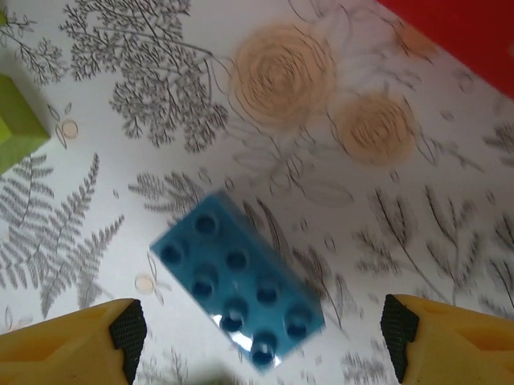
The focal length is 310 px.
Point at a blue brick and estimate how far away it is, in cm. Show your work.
Location: (222, 261)
Endpoints: (184, 217), (297, 345)
Size in the image = sqrt((297 - 184)**2 + (345 - 217)**2) = 171 px
True size ~ 6.0 cm
Depth = focal length * true size / size in the image = 310 * 6.0 / 171 = 10.9 cm
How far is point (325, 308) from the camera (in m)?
0.130
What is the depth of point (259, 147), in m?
0.126
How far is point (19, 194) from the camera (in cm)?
13.7
